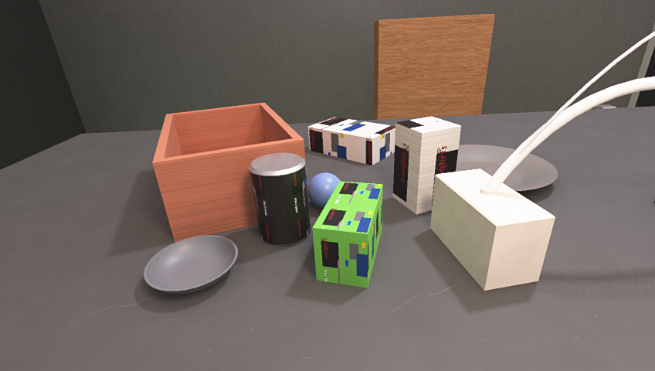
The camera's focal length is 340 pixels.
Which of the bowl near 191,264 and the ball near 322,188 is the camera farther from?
The ball.
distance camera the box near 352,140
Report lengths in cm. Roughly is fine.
~72 cm.
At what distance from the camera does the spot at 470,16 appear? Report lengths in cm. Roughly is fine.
~172 cm.
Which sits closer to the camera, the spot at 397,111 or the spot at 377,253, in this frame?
The spot at 377,253.
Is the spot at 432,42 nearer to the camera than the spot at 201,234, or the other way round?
The spot at 201,234.
